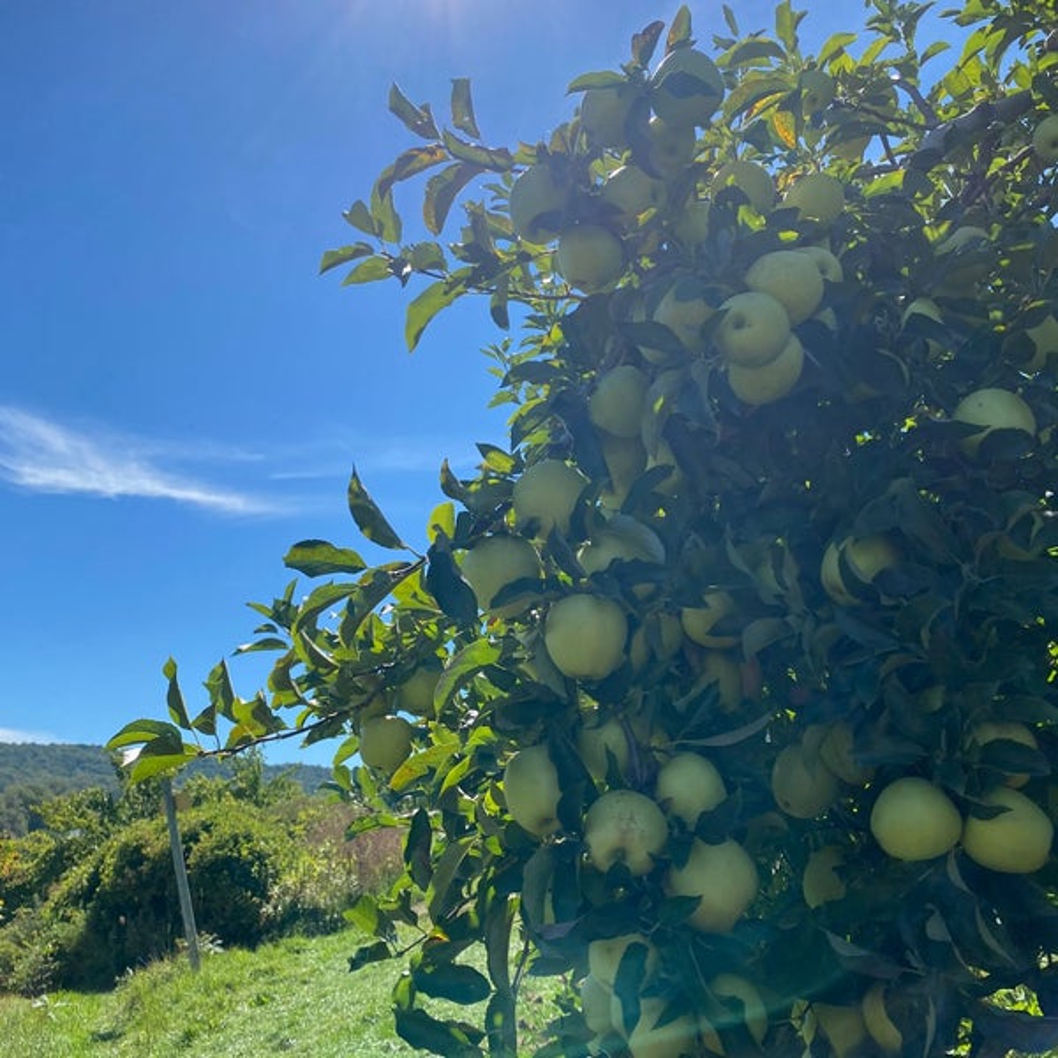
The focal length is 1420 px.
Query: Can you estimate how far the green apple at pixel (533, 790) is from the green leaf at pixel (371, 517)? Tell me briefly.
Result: 0.30 metres or so.
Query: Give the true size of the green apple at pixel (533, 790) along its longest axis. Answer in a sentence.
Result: That's around 0.07 metres.
